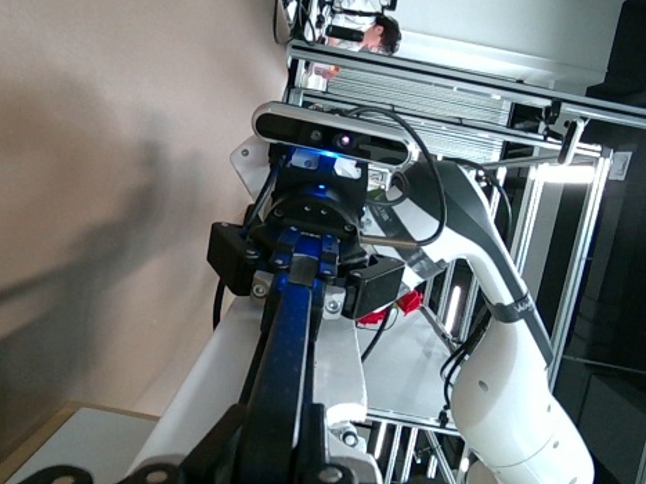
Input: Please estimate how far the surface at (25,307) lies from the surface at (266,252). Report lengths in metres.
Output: Best guess: 0.144 m.
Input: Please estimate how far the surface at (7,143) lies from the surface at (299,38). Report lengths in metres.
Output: Best guess: 1.176 m.
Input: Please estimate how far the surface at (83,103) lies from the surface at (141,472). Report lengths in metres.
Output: Best guess: 0.273 m.
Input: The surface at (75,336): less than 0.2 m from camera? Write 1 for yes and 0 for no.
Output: 0
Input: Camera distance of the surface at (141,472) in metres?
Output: The surface at (141,472) sits about 0.116 m away.
